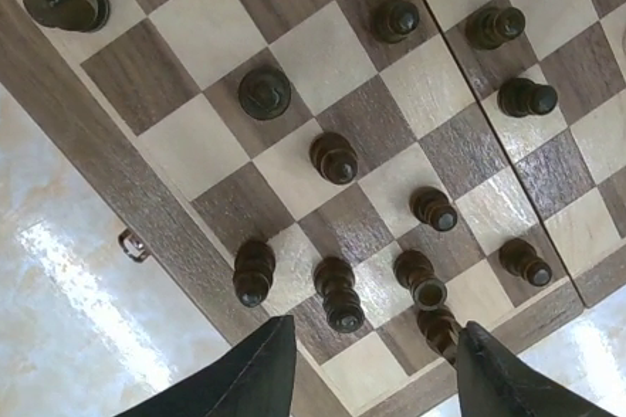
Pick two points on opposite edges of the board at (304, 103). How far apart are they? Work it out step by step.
Real span ≈ 12.0 cm
Edge pixels: (174, 193), (432, 17)
Span in pixels = √((432 - 174)² + (193 - 17)²) = 312 px
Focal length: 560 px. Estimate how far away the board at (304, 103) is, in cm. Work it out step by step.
Depth = focal length · real span / span in pixels = 560 · 12.0 / 312 = 21.5 cm
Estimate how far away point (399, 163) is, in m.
0.227
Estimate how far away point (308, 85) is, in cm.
21.1
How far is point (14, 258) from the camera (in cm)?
23.8
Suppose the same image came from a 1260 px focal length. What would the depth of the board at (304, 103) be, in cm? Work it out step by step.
Depth = focal length · real span / span in pixels = 1260 · 12.0 / 312 = 48.5 cm
